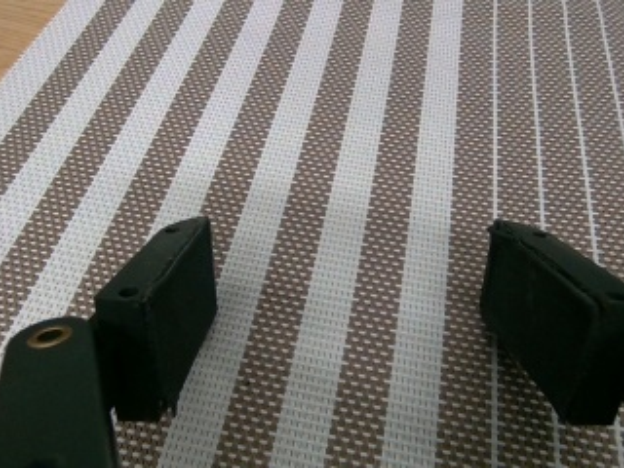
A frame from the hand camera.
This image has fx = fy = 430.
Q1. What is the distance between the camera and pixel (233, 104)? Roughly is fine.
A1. ~0.14 m

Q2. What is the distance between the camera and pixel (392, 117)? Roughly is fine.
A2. ~0.14 m

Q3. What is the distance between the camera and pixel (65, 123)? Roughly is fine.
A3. ~0.13 m

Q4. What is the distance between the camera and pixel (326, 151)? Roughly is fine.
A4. ~0.13 m

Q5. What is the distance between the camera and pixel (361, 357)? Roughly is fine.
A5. ~0.10 m

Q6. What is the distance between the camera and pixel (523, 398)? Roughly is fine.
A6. ~0.09 m

